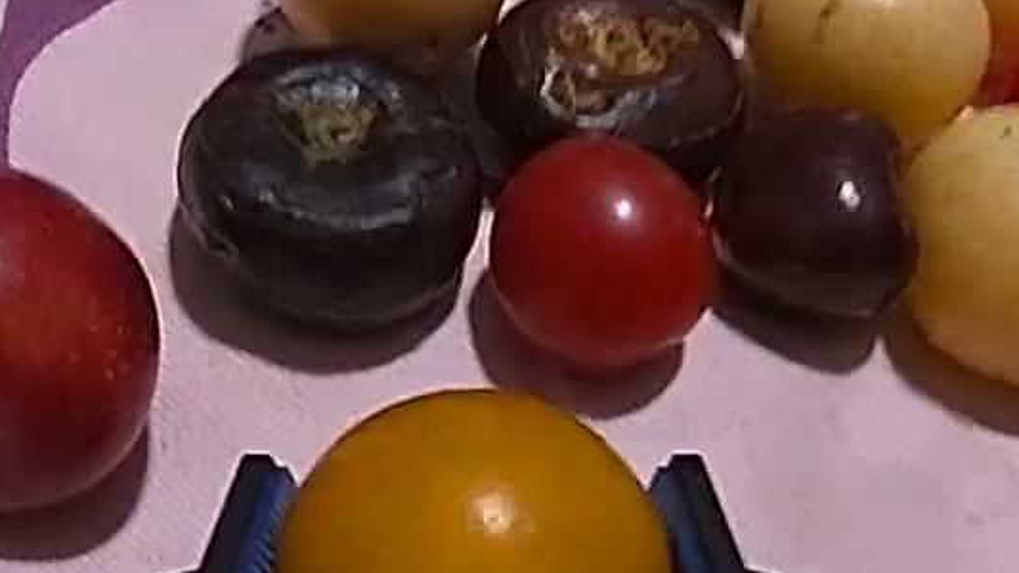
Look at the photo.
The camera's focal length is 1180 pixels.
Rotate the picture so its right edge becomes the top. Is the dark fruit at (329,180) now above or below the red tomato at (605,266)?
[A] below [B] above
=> A
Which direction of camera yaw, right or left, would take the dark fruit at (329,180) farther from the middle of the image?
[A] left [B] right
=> B
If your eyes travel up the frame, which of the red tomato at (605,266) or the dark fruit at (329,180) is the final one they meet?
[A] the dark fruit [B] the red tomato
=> A
